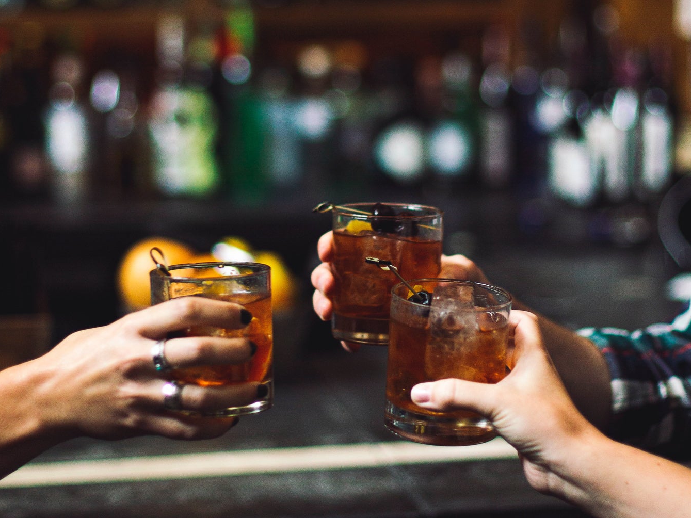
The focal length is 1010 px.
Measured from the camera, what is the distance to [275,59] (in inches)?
117

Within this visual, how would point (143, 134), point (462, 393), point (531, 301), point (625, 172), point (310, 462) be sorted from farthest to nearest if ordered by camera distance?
point (143, 134) → point (625, 172) → point (531, 301) → point (310, 462) → point (462, 393)

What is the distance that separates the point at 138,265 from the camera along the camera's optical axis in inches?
53.0

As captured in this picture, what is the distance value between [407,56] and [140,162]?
35.2 inches

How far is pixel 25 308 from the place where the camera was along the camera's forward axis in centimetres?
121

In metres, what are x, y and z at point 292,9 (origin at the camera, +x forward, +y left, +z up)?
(2.73, 0.14, 0.67)

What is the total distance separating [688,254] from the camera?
6.61 ft

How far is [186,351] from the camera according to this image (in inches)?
25.0

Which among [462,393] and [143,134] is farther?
[143,134]

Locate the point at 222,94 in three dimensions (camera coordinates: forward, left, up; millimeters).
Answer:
(2646, 323, 430)

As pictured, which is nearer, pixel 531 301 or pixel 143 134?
pixel 531 301

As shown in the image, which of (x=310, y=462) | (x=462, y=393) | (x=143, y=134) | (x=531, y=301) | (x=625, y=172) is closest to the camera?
(x=462, y=393)

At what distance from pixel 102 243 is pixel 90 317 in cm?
66

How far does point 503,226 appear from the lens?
2502mm

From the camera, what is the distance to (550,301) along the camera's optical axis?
166 centimetres

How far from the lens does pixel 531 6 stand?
111 inches

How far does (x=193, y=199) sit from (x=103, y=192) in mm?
263

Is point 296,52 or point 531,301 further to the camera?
point 296,52

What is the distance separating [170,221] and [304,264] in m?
0.37

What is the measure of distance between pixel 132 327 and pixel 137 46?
242cm

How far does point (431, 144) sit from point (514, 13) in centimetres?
43

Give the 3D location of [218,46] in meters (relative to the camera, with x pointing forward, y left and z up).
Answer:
(2.58, 0.32, 0.54)

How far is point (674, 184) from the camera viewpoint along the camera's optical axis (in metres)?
2.14
